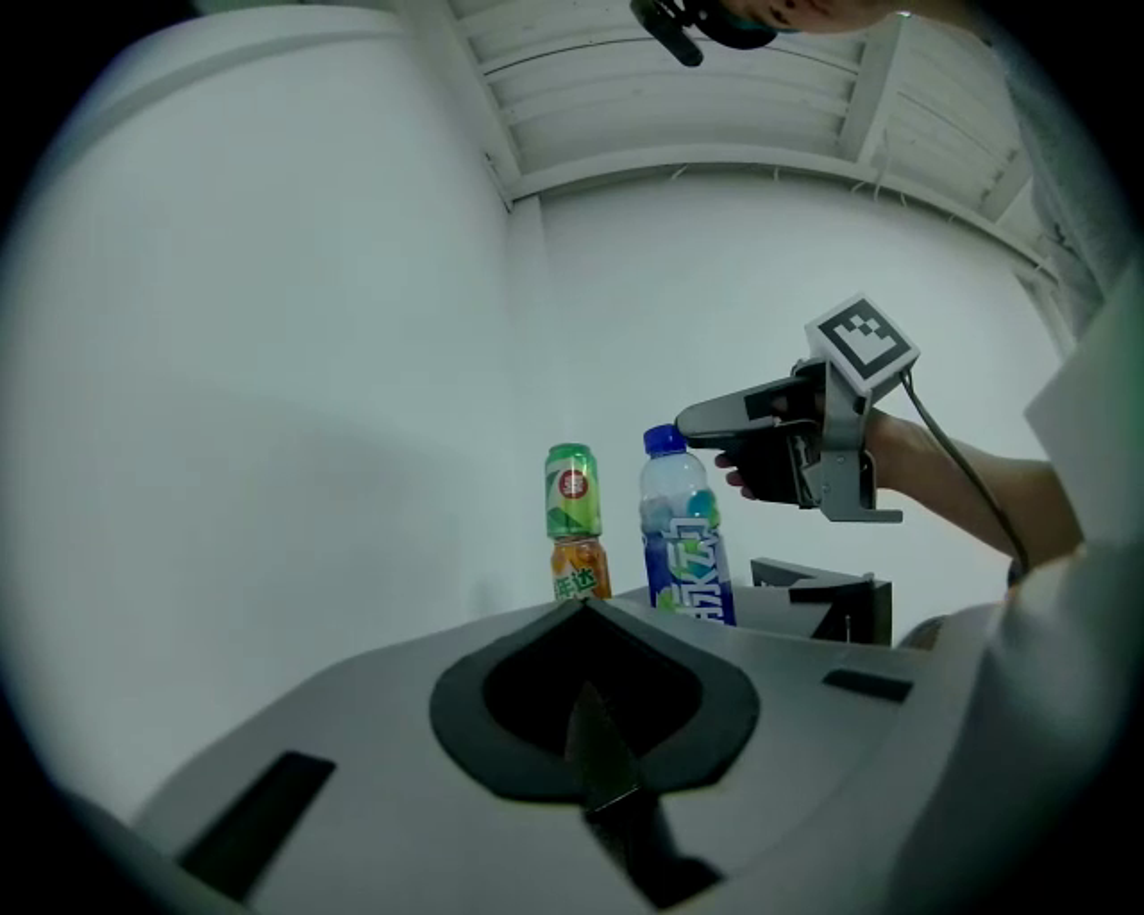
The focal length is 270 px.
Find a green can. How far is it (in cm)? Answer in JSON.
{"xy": [569, 469], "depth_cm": 30.0}
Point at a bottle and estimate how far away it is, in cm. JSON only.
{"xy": [685, 554], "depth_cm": 19.1}
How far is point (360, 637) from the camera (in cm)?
22.2
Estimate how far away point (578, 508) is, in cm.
28.6
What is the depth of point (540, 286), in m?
0.874
